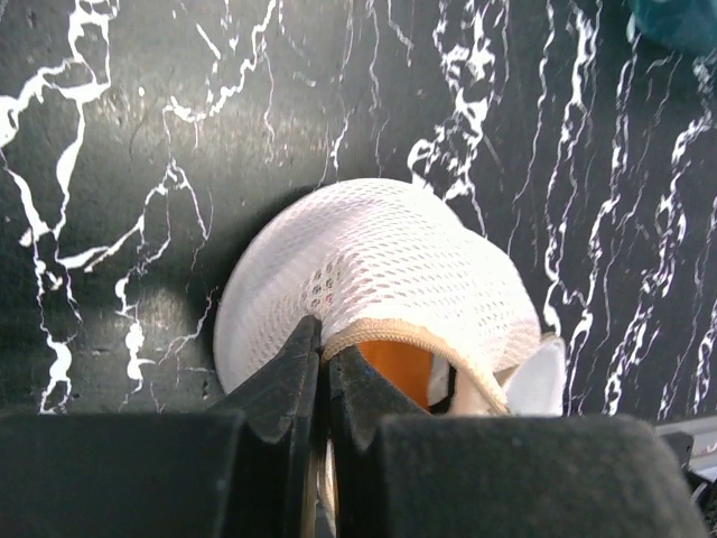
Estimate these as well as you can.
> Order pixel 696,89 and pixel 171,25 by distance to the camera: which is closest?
pixel 171,25
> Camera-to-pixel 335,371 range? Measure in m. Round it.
0.10
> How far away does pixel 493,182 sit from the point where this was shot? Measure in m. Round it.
0.34
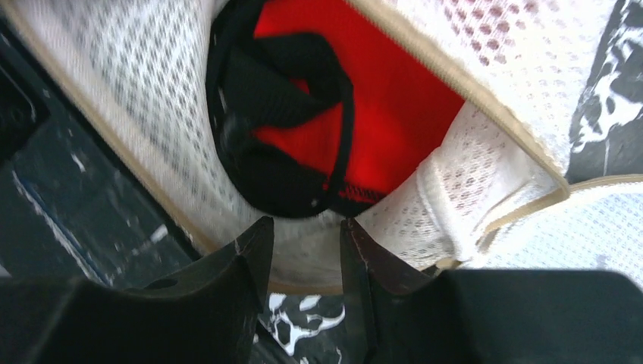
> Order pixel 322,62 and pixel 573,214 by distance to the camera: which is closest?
pixel 322,62
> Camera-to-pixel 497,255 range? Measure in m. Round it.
0.18
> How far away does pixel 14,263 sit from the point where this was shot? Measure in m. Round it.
0.24
